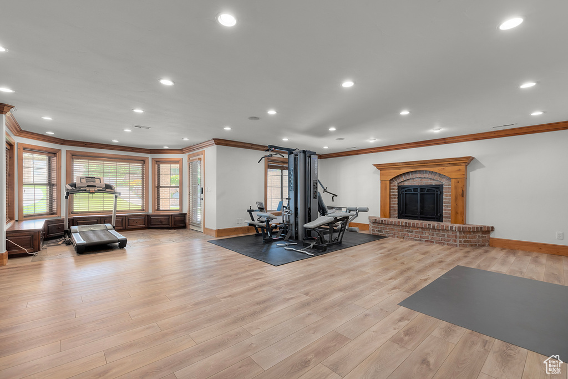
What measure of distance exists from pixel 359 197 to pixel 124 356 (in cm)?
726

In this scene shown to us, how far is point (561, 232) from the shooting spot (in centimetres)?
475

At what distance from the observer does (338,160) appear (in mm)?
8594

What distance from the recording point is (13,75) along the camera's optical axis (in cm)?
277

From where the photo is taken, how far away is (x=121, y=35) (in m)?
2.02

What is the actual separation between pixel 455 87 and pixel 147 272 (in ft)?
15.9

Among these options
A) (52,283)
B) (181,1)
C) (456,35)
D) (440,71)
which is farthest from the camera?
(52,283)

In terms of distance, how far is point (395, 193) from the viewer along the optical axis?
7.10 metres

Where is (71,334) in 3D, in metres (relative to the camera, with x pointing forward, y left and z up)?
(2.08, 1.77, -1.21)

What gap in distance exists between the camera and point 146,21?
6.08 ft

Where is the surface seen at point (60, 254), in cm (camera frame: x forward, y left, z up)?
(459, 412, -121)

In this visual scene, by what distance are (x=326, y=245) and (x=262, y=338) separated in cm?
327

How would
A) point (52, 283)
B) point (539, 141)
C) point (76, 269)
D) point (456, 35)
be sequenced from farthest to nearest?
point (539, 141), point (76, 269), point (52, 283), point (456, 35)

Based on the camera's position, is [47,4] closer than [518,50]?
Yes

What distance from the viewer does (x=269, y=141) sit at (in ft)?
21.9

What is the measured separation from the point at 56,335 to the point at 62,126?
4656mm

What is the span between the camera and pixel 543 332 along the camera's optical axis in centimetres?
215

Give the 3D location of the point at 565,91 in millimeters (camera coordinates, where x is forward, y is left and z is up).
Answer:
(3170, -3579, 1248)

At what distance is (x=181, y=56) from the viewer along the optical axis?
2.36m

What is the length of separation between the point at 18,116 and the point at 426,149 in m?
8.65

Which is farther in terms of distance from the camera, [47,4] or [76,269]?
[76,269]

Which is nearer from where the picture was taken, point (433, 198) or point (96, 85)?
point (96, 85)

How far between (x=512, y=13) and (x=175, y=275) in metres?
4.38
